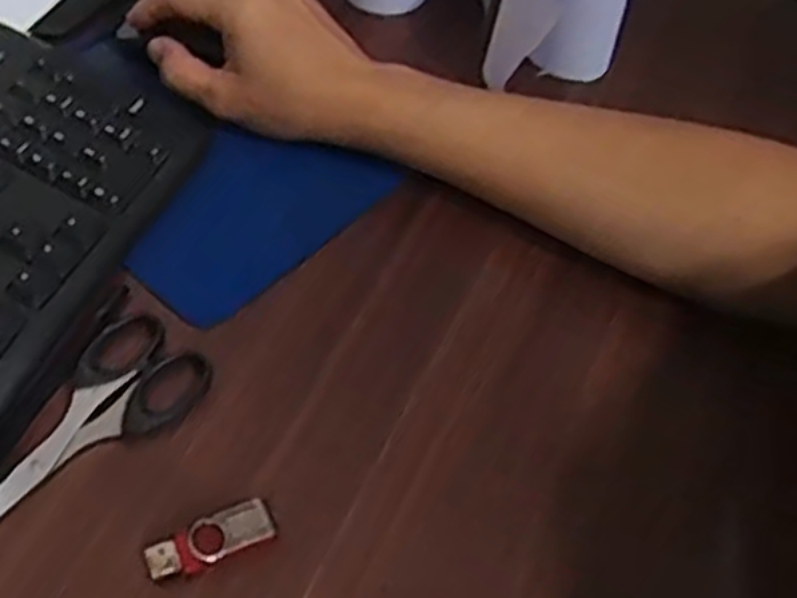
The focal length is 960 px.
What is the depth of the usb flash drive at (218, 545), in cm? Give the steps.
Endpoints: (147, 569), (270, 513)
Actual span ≈ 5.5 cm
Apparent span = √((270 − 147)² + (569 − 513)²) = 135 px
Depth = focal length × actual span / apparent span = 960 × 5.5 / 135 = 39.1 cm
